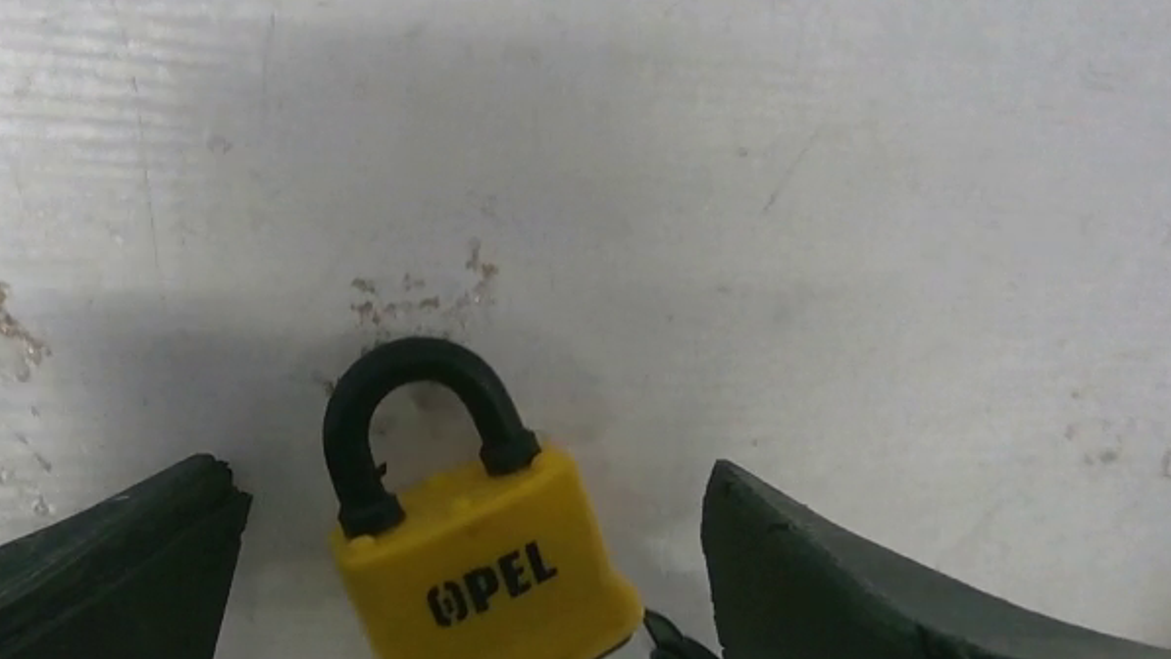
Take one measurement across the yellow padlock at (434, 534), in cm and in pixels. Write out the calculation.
Physical size: about 4.2 cm
Endpoints: (339, 566), (581, 485)
Apparent size = sqrt((581 - 339)^2 + (566 - 485)^2) = 255 px
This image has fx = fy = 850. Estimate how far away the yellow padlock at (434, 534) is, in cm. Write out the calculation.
Depth = focal length * physical size / apparent size = 850 * 4.2 / 255 = 14.0 cm
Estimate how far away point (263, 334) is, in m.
0.147
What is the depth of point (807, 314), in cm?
17.0
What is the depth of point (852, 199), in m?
0.166
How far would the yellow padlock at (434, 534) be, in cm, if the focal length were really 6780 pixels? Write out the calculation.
Depth = focal length * physical size / apparent size = 6780 * 4.2 / 255 = 111.7 cm
